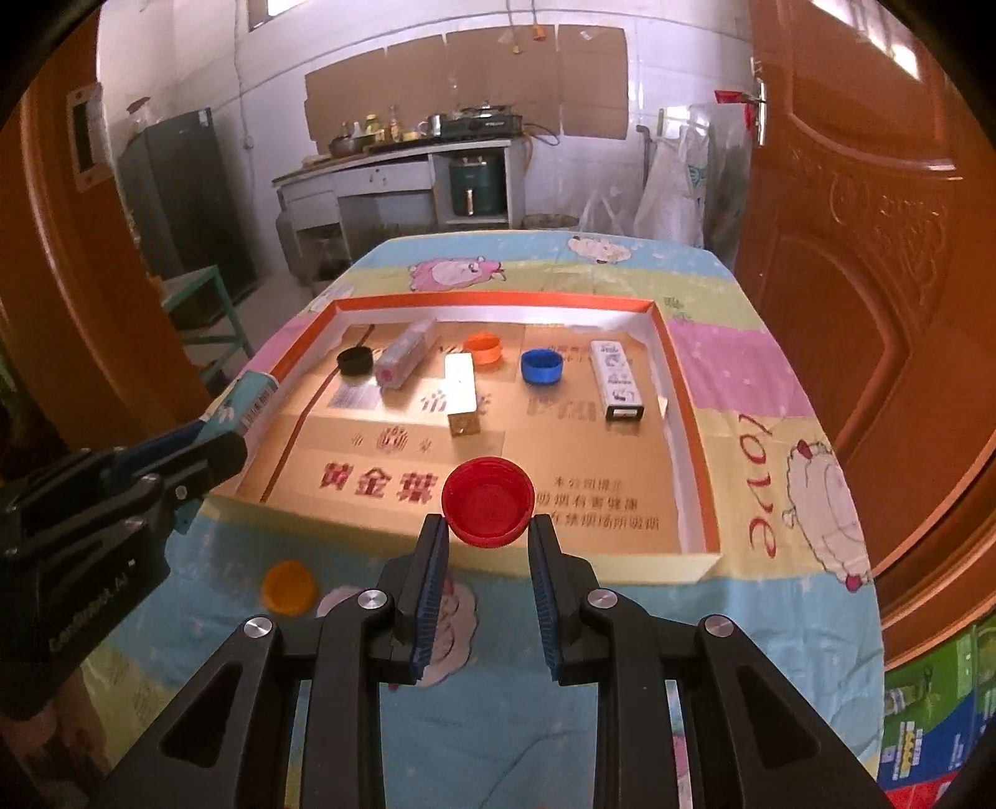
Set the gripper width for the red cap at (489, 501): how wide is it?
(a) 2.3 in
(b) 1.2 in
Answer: b
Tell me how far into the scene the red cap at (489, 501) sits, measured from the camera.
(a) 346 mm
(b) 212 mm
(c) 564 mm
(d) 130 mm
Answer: d
